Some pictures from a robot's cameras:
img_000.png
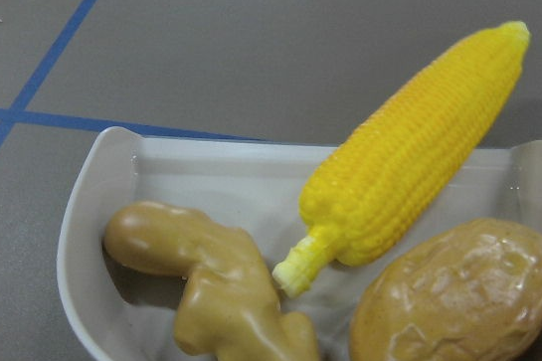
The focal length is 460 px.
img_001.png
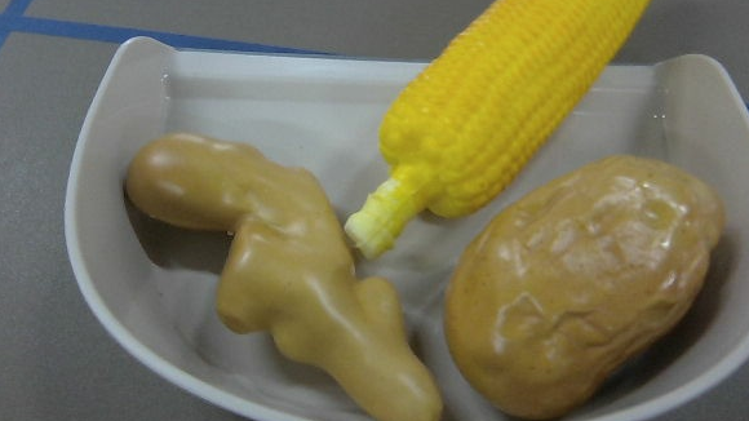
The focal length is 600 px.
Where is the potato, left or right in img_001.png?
right

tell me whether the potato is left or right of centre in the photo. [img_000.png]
right

